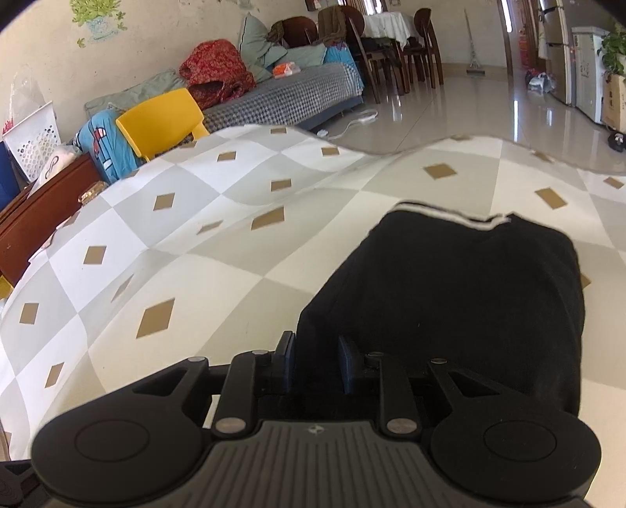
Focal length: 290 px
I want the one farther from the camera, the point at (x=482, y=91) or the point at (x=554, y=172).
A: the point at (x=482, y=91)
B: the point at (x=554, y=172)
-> A
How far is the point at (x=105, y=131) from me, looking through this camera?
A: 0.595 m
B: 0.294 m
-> A
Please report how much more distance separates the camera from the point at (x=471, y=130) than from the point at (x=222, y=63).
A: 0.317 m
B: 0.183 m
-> B
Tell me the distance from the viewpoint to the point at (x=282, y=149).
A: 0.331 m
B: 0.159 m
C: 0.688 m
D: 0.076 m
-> C
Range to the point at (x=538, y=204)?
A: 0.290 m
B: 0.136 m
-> A
